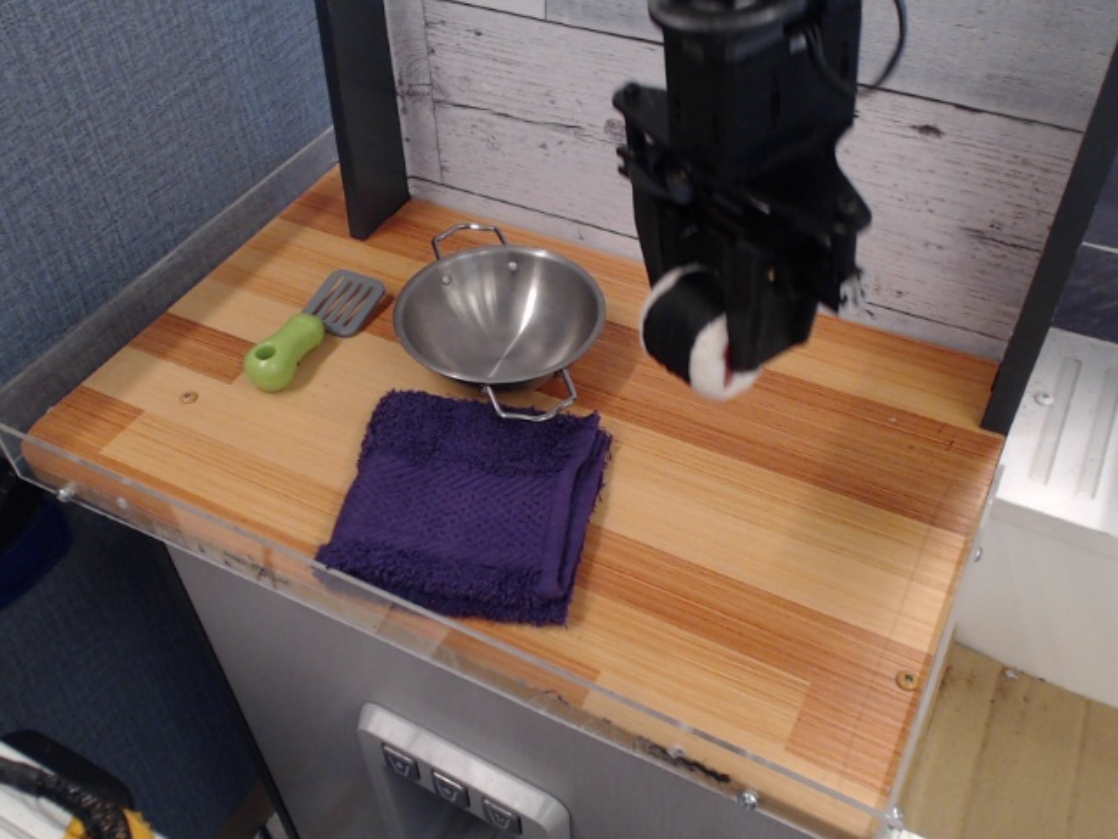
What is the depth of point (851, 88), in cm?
29.3
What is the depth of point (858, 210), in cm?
27.0
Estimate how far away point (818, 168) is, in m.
0.286
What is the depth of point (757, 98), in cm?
27.6
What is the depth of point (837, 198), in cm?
27.5
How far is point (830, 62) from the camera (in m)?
0.283
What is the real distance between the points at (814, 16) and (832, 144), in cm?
3.6
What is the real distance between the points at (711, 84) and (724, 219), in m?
0.047
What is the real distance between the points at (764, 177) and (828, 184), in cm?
1.7
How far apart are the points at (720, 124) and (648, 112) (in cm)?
4.6
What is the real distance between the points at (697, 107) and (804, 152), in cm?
3.3
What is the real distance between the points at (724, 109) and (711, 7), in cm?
2.5
